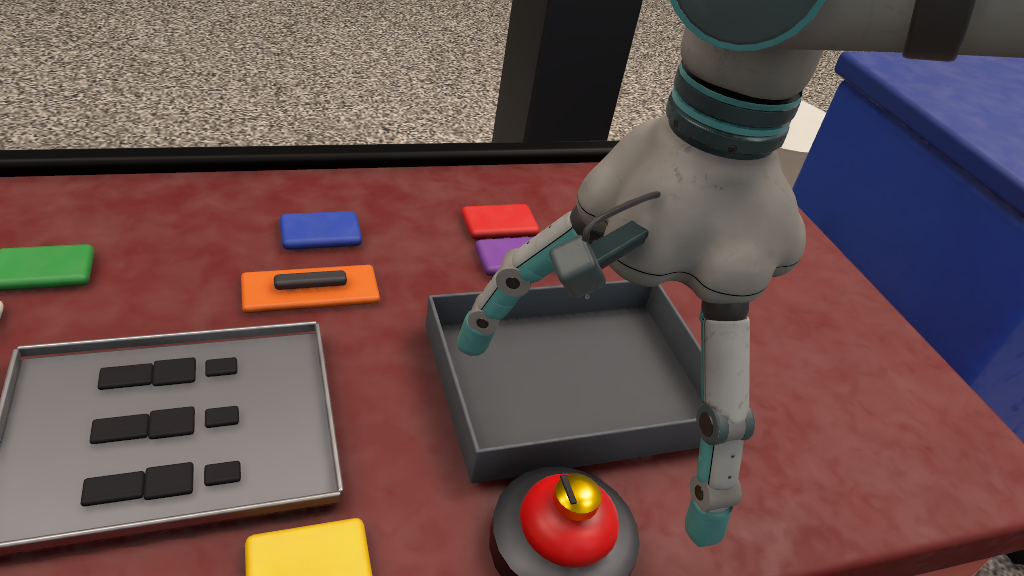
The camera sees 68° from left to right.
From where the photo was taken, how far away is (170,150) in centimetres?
94.7

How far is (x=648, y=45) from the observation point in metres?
3.821

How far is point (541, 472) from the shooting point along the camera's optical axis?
2.120 ft

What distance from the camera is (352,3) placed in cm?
367.2

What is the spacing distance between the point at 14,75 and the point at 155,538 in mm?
2765

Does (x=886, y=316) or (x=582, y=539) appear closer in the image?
(x=582, y=539)

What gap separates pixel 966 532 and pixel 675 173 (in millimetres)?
554

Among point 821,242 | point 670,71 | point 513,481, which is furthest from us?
point 670,71

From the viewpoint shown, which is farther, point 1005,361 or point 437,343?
point 1005,361

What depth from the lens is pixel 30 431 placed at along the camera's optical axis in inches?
24.68

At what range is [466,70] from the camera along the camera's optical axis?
3.286m

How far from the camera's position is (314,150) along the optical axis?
99.6 centimetres

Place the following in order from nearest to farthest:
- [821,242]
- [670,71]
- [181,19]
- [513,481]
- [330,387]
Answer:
[513,481] < [330,387] < [821,242] < [181,19] < [670,71]

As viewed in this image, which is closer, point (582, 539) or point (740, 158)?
point (740, 158)

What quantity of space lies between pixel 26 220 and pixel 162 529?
0.455 meters

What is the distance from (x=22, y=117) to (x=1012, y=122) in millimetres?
2749

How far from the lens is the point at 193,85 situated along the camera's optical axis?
9.315ft

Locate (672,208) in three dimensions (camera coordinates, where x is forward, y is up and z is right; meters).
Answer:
(0.362, 0.038, 0.076)

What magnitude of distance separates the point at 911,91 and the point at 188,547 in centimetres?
118.1

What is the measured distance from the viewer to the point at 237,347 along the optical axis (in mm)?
730

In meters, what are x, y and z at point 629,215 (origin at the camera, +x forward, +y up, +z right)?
(0.373, 0.035, 0.057)

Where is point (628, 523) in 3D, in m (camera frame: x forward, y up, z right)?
(0.619, -0.191, 0.095)

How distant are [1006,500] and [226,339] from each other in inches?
30.44
